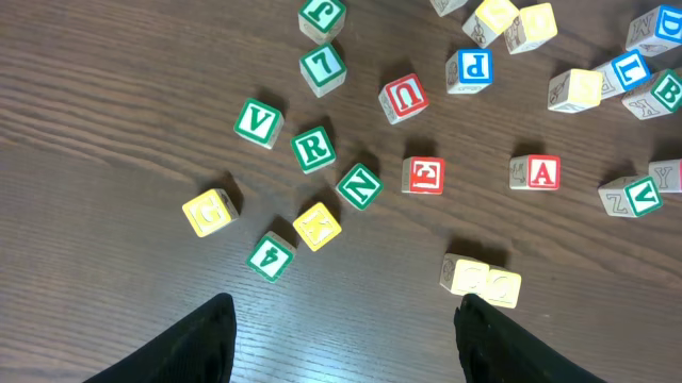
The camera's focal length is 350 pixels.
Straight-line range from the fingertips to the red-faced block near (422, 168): 215 mm.
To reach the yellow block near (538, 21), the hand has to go right.
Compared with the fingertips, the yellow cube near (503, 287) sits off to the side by 138 mm to the right.
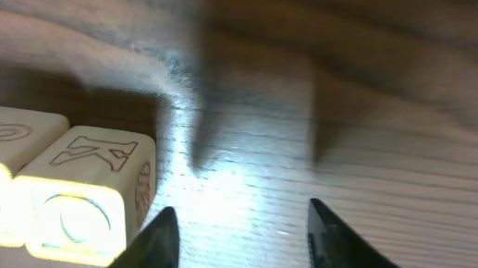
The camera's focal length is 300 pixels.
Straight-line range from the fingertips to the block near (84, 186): 46 mm.
